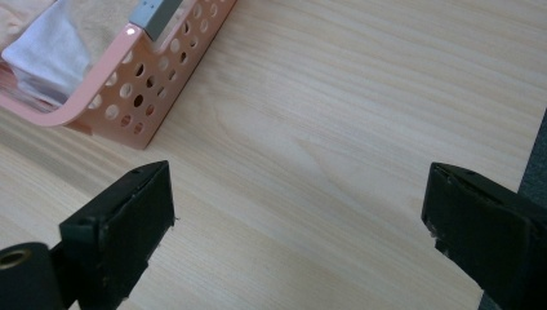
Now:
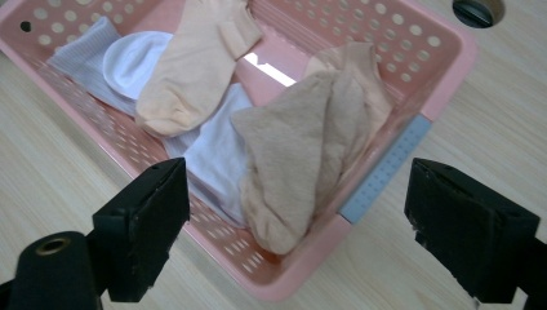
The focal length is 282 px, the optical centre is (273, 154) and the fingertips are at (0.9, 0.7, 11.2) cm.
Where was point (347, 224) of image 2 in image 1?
[138, 30]
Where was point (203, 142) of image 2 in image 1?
[30, 38]
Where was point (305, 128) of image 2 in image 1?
out of view
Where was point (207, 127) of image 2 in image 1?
[35, 24]
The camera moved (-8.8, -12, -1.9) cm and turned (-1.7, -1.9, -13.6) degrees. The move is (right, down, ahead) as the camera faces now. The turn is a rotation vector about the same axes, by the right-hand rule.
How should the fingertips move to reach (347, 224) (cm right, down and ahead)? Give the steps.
Same point in image 1: (138, 30)
Lens distortion: small
Corrected for the turn = (138, 30) rotated by (1.7, 1.9, 13.6) degrees = (181, -6)
Disparity in y = -6 − 224 = -230 px
Pixels from centre = -6 − 154 = -160 px
Depth = (focal length × move down − pixels from centre × move ahead) ÷ disparity = (282 × (-12) − (-160) × (-1.9)) ÷ (-230) = (-3384 − 304) ÷ (-230) = -3688 ÷ (-230) = 16.0 cm
Right of the camera = (x − centre x) × depth ÷ focal length = (347 − 273) × 16.0 ÷ 282 = 4.2 cm
Down from the camera = (y − centre y) × depth ÷ focal length = (224 − 154) × 16.0 ÷ 282 = 4.0 cm
From the fingertips = (right, down, depth) − fingertips = (4.2, 4.0, 16.0) − (0.9, 0.7, 11.2) = (3.3, 3.3, 4.8) cm
Is that point where the fingertips would close? no
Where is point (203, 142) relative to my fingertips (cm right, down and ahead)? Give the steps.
Same point in image 1: (30, 38)
Lens distortion: small
Corrected for the turn = (30, 38) rotated by (1.7, 1.9, 13.6) degrees = (76, -21)
Disparity in y = -21 − 142 = -163 px
Pixels from centre = -21 − 154 = -175 px
Depth = (focal length × move down − pixels from centre × move ahead) ÷ disparity = (282 × (-12) − (-175) × (-1.9)) ÷ (-163) = (-3384 − 332.5) ÷ (-163) = -3716.5 ÷ (-163) = 22.8 cm
Right of the camera = (x − centre x) × depth ÷ focal length = (203 − 273) × 22.8 ÷ 282 = -5.7 cm
Down from the camera = (y − centre y) × depth ÷ focal length = (142 − 154) × 22.8 ÷ 282 = -1.0 cm
From the fingertips = (right, down, depth) − fingertips = (-5.7, -1.0, 22.8) − (0.9, 0.7, 11.2) = (-6.6, -1.7, 11.6) cm
Is that point where the fingertips would close? no
